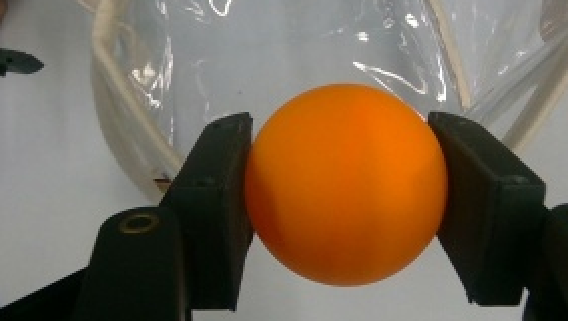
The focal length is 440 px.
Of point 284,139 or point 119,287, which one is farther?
point 284,139

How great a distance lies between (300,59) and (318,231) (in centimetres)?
27.3

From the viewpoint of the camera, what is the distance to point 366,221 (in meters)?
0.083

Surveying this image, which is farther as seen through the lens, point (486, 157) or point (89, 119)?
point (89, 119)

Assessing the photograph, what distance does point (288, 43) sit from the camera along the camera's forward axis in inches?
13.54

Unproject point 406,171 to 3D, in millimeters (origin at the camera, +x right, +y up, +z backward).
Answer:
(24, -2, -85)

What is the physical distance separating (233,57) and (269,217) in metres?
0.274

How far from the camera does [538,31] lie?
32.7cm

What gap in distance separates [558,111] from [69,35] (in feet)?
1.273

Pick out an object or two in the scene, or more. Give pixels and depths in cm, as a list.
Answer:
- orange ball (344, 183): 8.3 cm
- white worktop (25, 179): 33.6 cm

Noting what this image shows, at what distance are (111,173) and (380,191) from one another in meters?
0.291

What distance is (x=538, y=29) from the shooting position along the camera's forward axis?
0.328 m

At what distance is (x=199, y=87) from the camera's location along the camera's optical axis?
0.344 metres

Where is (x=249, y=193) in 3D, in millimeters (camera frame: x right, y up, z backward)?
(-7, -7, -93)

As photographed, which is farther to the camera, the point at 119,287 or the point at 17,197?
the point at 17,197

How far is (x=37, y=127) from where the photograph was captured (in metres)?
0.343

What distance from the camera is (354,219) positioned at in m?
0.083

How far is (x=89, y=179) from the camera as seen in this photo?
1.095 ft
